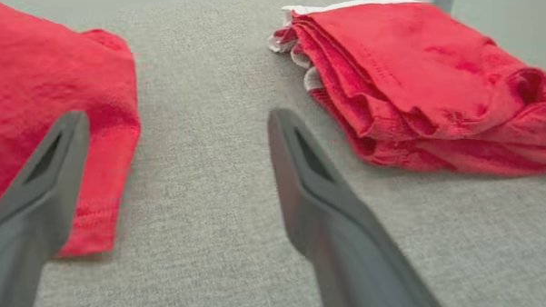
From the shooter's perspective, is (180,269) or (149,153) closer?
(180,269)

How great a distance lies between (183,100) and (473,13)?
167.5 cm

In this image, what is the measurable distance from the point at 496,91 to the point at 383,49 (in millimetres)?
61

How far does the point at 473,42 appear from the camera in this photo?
0.340 m

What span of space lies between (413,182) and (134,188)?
0.147 metres

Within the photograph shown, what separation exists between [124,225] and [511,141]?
198 millimetres

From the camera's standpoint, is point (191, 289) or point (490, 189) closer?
point (191, 289)

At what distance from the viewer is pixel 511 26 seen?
1645 mm

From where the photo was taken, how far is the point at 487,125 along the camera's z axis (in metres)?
0.242

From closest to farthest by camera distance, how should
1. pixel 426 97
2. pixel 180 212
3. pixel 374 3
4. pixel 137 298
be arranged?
pixel 137 298 → pixel 180 212 → pixel 426 97 → pixel 374 3

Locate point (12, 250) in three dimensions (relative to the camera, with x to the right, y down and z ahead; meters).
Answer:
(-0.041, 0.016, 0.066)

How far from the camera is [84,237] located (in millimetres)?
197

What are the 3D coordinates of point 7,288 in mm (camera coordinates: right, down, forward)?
(-38, 21, 62)

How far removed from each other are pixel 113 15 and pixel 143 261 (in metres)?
0.280

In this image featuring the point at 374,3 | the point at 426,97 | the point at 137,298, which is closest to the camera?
the point at 137,298

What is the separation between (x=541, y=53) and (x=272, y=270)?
5.202 ft

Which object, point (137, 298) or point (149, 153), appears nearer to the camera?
point (137, 298)

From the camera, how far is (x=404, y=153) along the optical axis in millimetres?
254

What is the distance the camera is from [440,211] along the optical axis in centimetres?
25.3

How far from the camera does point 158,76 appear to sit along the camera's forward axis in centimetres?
31.2

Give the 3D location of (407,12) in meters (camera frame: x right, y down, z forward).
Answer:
(0.096, -0.103, 0.346)

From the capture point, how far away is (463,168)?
266 millimetres

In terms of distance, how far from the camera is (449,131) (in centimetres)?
23.6
